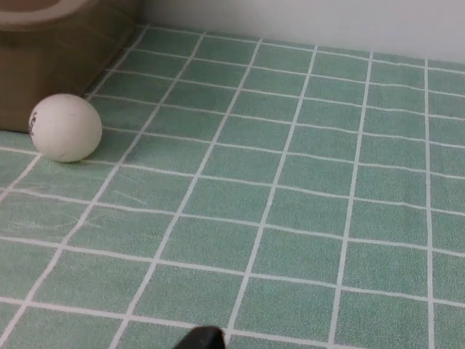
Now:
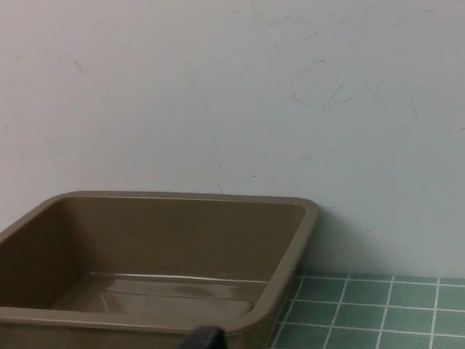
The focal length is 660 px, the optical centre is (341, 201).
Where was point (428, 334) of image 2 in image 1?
[297, 97]
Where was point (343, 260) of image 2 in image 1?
[199, 11]
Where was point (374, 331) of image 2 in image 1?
[230, 88]
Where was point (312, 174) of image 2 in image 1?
out of view
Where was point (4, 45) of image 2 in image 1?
out of view
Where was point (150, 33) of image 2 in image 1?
out of view
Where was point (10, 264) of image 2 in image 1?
out of view
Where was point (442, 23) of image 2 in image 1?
out of view
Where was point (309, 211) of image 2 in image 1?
out of view
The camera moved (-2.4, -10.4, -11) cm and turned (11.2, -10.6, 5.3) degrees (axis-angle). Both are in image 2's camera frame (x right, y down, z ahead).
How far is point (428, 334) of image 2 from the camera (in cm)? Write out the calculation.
In image 1: (297, 97)
Lens distortion: small
With the camera's turn undone = (297, 97) rotated by (-11.2, 10.6, -5.3) degrees = (416, 226)
Shift in y = 226 - 334 = -108 px
Pixels from centre = 226 - 201 = 25 px
Depth = (focal length · move down - pixels from centre · move ahead) / shift = (660 · (-10.4) - 25 · (-11)) / (-108) = (-6864 - (-275)) / (-108) = -6589 / (-108) = 61.0 cm
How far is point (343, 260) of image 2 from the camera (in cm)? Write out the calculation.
In image 1: (199, 11)
Lens distortion: small
With the camera's turn undone = (199, 11) rotated by (-11.2, 10.6, -5.3) degrees = (316, 155)
Shift in y = 155 - 260 = -105 px
Pixels from centre = 155 - 201 = -46 px
Depth = (focal length · move down - pixels from centre · move ahead) / shift = (660 · (-10.4) - (-46) · (-11)) / (-105) = (-6864 - 506) / (-105) = -7370 / (-105) = 70.2 cm
